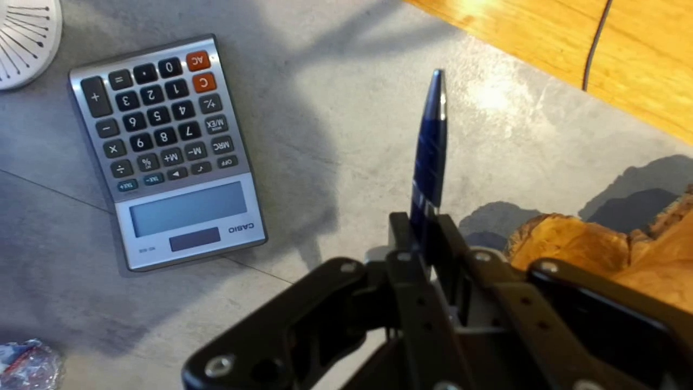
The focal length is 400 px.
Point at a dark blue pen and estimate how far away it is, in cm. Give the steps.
Location: (429, 164)
Endpoints: (415, 156), (445, 160)
Size in pixels = sqrt((445 - 415)**2 + (160 - 156)**2) = 30 px
Real size ~ 1.1 cm
Distance from the camera = focal length * real size / size in pixels = 400 * 1.1 / 30 = 14.7 cm
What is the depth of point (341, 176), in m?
0.29
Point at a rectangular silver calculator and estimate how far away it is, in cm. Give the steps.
Location: (152, 98)
Endpoints: (140, 51), (198, 257)
Size in pixels = sqrt((198 - 140)**2 + (257 - 51)**2) = 214 px
Real size ~ 14.3 cm
Distance from the camera = focal length * real size / size in pixels = 400 * 14.3 / 214 = 26.7 cm
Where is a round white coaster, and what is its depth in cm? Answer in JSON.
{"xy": [30, 17], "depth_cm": 26.1}
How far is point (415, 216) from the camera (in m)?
0.16
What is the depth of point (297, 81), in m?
0.28
